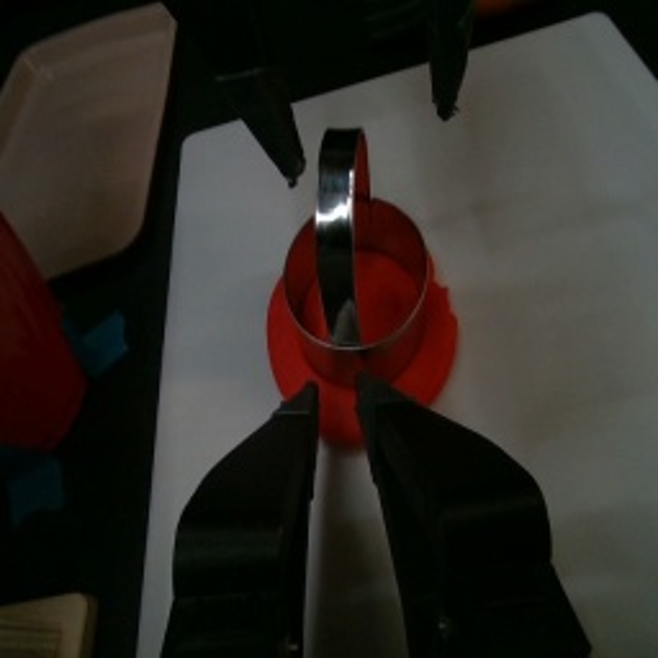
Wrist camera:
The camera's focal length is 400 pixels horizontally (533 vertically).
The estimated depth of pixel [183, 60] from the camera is 31.7 centimetres.
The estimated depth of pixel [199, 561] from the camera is 6.9 centimetres.
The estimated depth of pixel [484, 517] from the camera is 7.2 centimetres.
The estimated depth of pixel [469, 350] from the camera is 17.6 centimetres.
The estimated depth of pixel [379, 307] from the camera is 16.5 centimetres.
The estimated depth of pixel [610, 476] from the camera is 14.7 centimetres.
